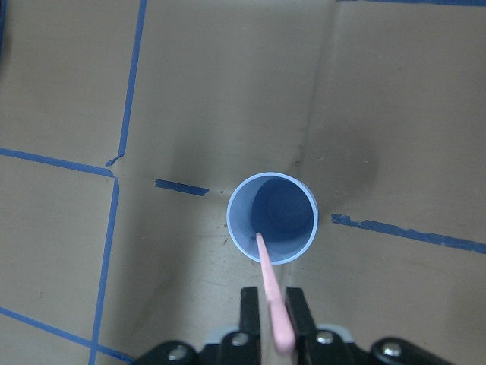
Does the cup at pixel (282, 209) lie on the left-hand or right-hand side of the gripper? right
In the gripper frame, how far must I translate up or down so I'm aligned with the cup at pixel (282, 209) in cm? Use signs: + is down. -0.6
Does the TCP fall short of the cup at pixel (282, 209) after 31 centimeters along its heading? No.
